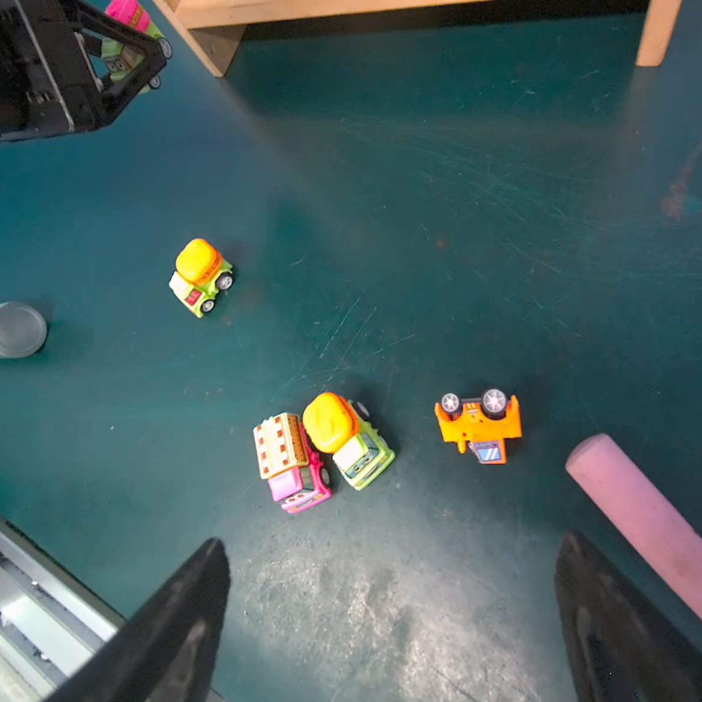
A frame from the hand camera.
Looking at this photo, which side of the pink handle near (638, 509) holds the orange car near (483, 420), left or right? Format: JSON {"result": "left"}
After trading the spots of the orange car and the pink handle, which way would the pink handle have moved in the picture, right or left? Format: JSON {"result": "left"}
